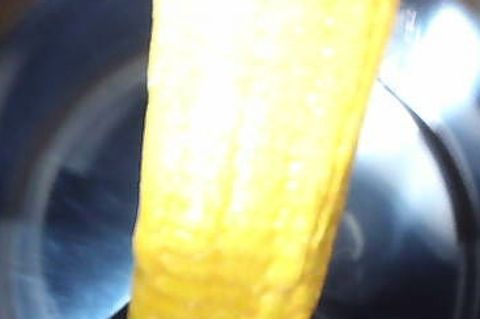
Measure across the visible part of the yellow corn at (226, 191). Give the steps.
Real size ≈ 3.7 cm
Opposite edges: (140, 185), (343, 201)
Apparent size = sqrt((343 - 140)^2 + (201 - 185)^2) = 204 px
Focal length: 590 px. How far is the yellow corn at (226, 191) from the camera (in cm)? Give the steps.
Distance = focal length * real size / apparent size = 590 * 3.7 / 204 = 10.7 cm
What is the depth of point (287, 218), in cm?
10.4
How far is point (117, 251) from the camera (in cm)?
19.4
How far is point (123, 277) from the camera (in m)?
0.193
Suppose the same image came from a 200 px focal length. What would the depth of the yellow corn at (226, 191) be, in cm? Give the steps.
Distance = focal length * real size / apparent size = 200 * 3.7 / 204 = 3.6 cm
